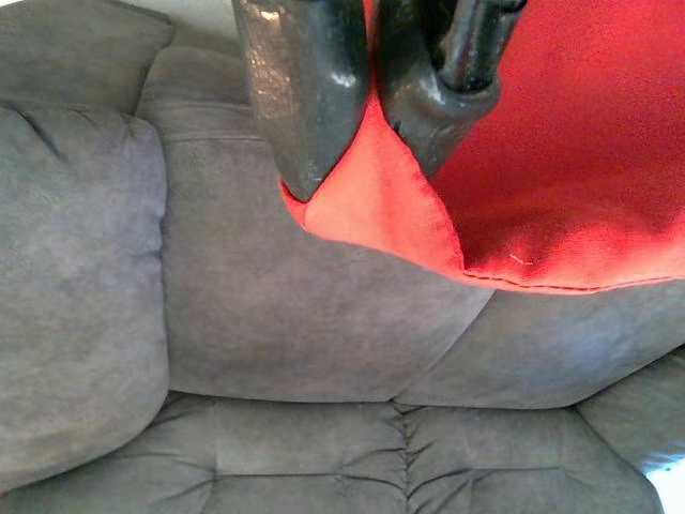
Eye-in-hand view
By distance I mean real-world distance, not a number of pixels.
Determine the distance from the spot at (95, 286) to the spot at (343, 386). 49.9 cm.
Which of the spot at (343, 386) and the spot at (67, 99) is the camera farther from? The spot at (343, 386).
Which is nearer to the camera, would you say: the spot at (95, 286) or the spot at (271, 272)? The spot at (95, 286).
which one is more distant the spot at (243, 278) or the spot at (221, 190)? The spot at (243, 278).
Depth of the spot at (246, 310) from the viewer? 56.9 cm.
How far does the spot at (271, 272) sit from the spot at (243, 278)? 3.6 cm.
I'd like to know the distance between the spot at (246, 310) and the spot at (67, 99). 30.9 cm.
